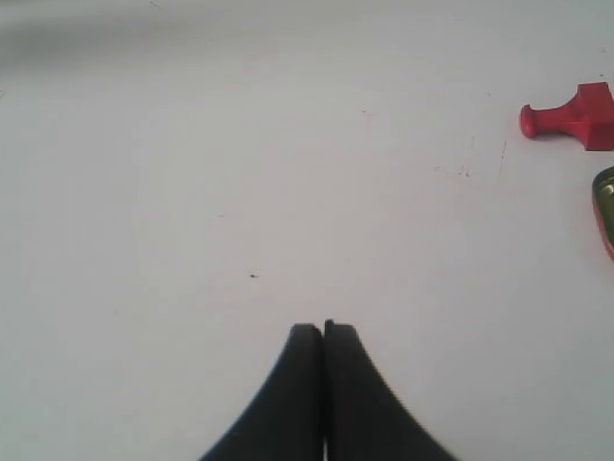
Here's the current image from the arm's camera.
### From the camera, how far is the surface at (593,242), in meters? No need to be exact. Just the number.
0.29

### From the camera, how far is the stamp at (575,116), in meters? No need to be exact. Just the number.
0.34

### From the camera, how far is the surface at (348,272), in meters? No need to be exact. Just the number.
0.29

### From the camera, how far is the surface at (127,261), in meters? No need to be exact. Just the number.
0.30

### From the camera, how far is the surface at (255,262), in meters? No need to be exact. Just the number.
0.30

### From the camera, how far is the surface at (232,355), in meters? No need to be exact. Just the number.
0.26

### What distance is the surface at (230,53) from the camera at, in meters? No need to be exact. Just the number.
0.46

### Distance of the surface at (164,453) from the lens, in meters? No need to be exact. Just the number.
0.23

